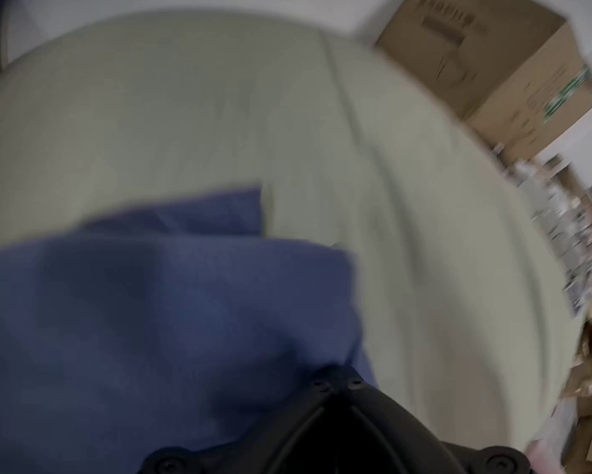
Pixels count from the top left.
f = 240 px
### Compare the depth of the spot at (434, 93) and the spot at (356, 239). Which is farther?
the spot at (434, 93)

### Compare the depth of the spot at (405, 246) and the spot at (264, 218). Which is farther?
the spot at (405, 246)

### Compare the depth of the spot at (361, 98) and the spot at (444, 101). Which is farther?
the spot at (444, 101)

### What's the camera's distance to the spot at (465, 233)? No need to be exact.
217 millimeters

